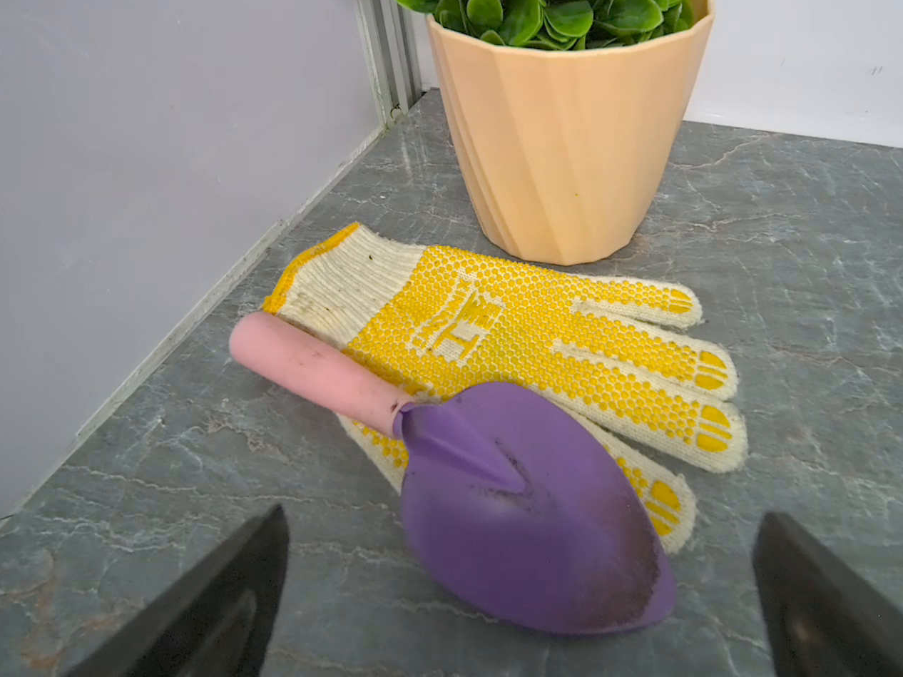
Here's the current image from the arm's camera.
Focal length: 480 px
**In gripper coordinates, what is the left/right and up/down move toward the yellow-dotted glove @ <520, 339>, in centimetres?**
0.8cm right, 4.8cm down

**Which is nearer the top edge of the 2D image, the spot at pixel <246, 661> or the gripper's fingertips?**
the gripper's fingertips

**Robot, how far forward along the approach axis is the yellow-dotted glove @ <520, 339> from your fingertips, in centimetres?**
13.8cm

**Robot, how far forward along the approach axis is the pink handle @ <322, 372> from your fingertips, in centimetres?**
10.8cm

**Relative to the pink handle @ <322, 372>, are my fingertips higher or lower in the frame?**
lower

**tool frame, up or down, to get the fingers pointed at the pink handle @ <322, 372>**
down

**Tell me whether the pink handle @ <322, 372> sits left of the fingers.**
yes

